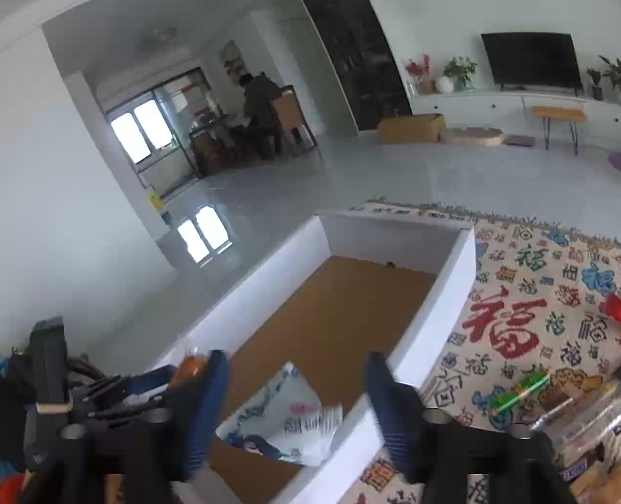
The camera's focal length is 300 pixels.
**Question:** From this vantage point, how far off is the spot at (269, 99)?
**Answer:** 3211 millimeters

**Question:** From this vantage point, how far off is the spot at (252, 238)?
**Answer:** 2139 millimeters

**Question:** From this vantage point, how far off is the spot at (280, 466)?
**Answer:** 288 millimeters

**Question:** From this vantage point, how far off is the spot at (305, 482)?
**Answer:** 190 millimeters

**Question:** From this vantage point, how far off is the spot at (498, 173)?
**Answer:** 1698 millimeters

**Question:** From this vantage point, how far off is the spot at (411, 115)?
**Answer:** 2641 millimeters

